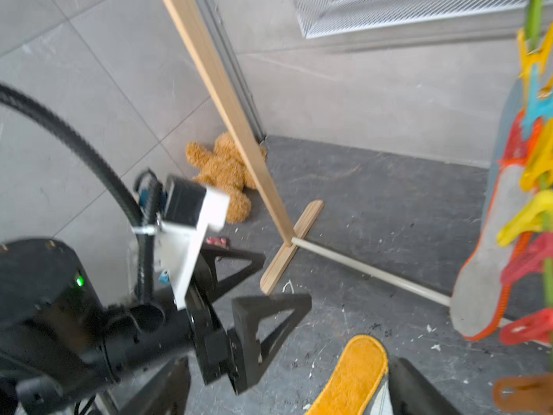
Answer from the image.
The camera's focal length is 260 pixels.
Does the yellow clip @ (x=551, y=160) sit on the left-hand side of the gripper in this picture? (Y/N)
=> N
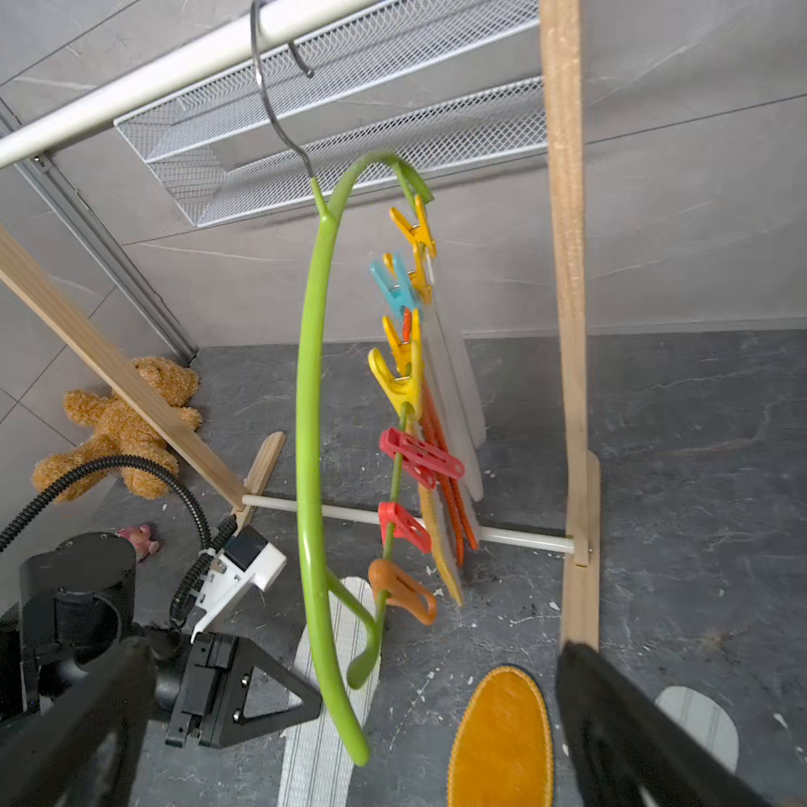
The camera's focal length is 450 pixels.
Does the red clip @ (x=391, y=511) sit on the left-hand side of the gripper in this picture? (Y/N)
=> N
